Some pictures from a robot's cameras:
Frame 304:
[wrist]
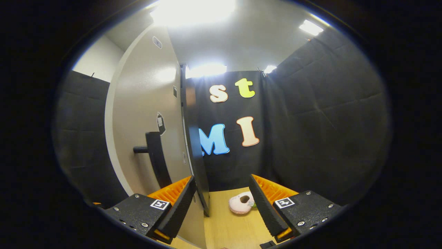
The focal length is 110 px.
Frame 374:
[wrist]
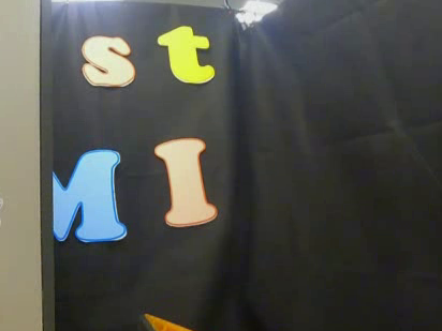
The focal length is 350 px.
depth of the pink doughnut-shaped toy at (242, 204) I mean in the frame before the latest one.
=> 467 mm
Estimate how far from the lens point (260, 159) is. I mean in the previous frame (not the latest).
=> 940 mm
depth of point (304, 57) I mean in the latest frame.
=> 1060 mm
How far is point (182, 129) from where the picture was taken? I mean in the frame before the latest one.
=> 389 mm
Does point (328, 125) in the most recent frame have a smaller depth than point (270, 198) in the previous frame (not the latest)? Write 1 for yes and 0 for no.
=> 0
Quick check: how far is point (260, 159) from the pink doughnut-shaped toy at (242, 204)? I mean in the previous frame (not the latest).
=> 557 mm
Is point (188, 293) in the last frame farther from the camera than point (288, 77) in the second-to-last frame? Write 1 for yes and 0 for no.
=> 1
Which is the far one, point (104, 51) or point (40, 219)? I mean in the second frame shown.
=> point (104, 51)
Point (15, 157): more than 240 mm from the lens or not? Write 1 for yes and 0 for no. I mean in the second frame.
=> 1
